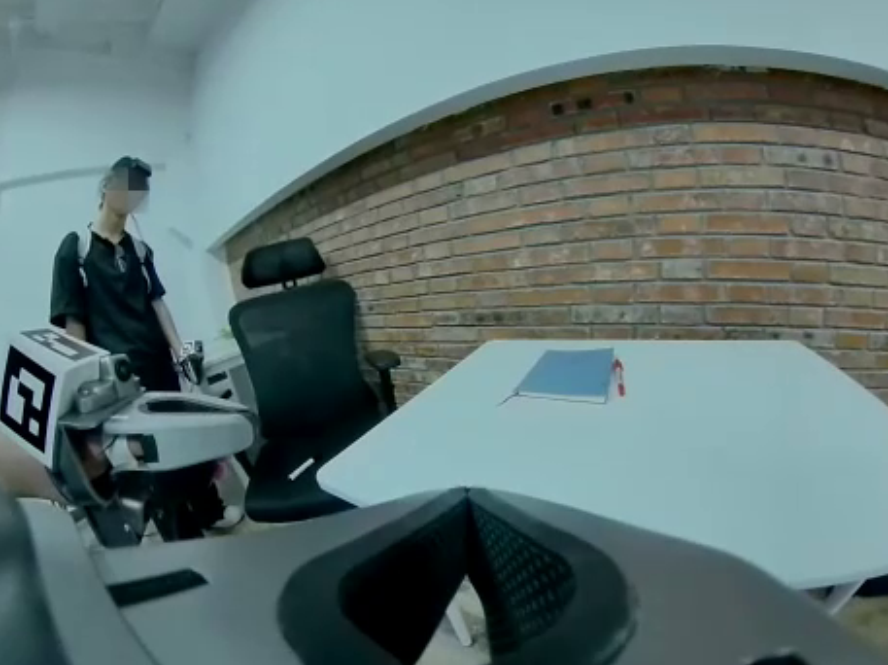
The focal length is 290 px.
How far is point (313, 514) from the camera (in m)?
0.70
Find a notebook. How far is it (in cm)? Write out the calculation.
Location: (566, 374)
Opposite edges: (525, 375), (611, 375)
Size in pixels = 611 - 525 = 86 px
Physical size: about 15.5 cm
Depth = focal length * physical size / size in pixels = 290 * 15.5 / 86 = 52.3 cm
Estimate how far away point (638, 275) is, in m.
0.72
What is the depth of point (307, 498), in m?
0.70
